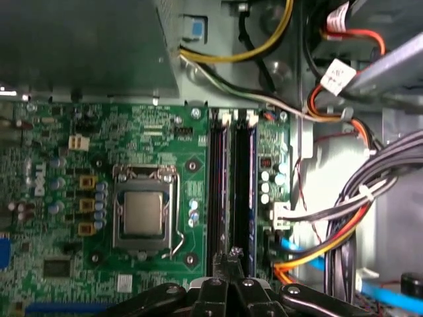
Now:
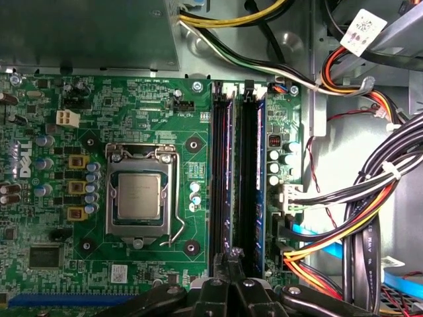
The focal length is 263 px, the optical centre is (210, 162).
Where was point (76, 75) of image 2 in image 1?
[86, 103]
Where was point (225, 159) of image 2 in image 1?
[220, 179]
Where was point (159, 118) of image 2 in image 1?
[161, 142]
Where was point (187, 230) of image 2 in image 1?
[186, 243]
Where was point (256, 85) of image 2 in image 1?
[249, 111]
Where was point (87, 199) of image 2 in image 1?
[96, 215]
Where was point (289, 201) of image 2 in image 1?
[279, 218]
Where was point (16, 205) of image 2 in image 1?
[31, 221]
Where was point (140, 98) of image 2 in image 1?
[144, 123]
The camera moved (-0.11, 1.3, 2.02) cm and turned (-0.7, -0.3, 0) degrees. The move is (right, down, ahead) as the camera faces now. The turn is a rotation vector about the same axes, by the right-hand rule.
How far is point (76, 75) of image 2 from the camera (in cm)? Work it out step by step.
Match in image 1: (86, 103)
Lens distortion: small
Without the rotation = (86, 103) rotated by (0.7, 0.3, 0) degrees = (87, 100)
Shift in y = 100 - 75 = 25 px
Pixels from centre = 100 - 162 = -62 px
Depth = (focal length * move down - pixels from centre * move ahead) / shift = (263 * 1.3 - (-62) * 2.02) / 25 = (341.9 - (-125.24)) / 25 = 467.14 / 25 = 18.7 cm
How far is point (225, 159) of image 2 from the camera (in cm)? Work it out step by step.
Match in image 1: (220, 179)
Lens distortion: small
Without the rotation = (220, 179) rotated by (0.7, 0.3, 0) degrees = (221, 176)
Shift in y = 176 - 159 = 17 px
Pixels from centre = 176 - 162 = 14 px
Depth = (focal length * move down - pixels from centre * move ahead) / shift = (263 * 1.3 - 14 * 2.02) / 17 = (341.9 - 28.28) / 17 = 313.62 / 17 = 18.4 cm
